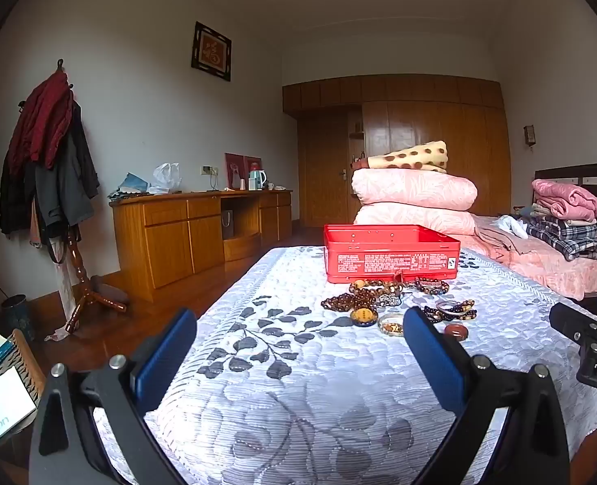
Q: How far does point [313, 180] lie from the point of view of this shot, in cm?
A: Roughly 433.9 cm.
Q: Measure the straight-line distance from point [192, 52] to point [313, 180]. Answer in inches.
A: They're about 115.9 in apart.
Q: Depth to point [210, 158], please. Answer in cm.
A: About 243.8 cm.
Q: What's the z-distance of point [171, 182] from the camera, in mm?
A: It's 1604 mm away.
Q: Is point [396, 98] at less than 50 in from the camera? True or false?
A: False.
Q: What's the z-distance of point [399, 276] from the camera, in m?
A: Close to 0.380 m.
